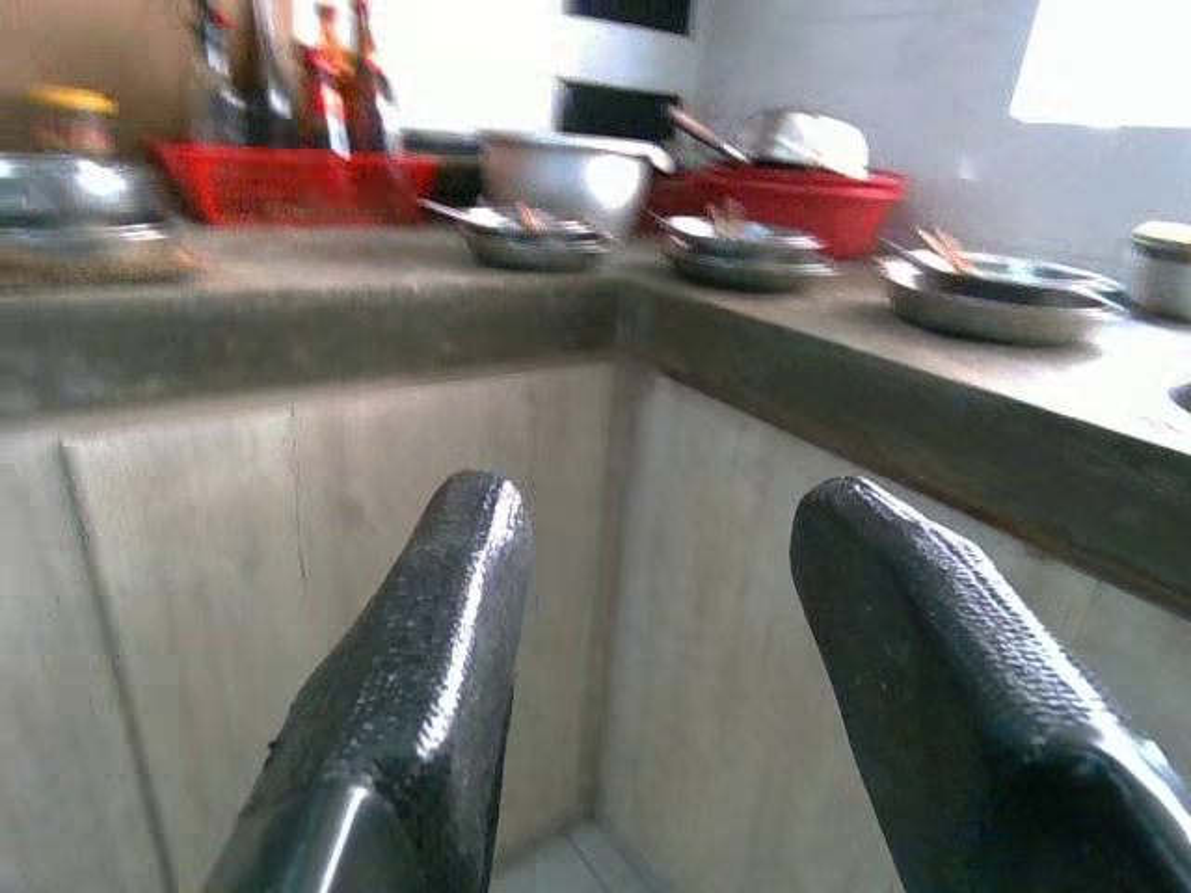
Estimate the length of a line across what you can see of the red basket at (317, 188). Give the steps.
True size ≈ 27.1 cm
Edges: (175, 182), (423, 194)
Size in pixels = √((423 - 175)² + (194 - 182)²) = 248 px
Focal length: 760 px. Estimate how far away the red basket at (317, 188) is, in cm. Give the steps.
Distance = focal length · true size / size in pixels = 760 · 27.1 / 248 = 83.0 cm
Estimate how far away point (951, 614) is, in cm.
6.7
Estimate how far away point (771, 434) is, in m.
0.657
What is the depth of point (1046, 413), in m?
0.449
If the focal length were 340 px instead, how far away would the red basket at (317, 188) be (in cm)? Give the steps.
Distance = focal length · true size / size in pixels = 340 · 27.1 / 248 = 37.2 cm
